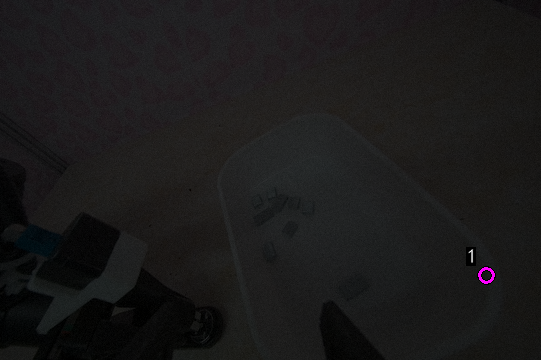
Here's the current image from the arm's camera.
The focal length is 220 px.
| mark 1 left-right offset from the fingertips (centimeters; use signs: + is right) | +14 |
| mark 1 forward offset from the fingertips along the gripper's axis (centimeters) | 3 |
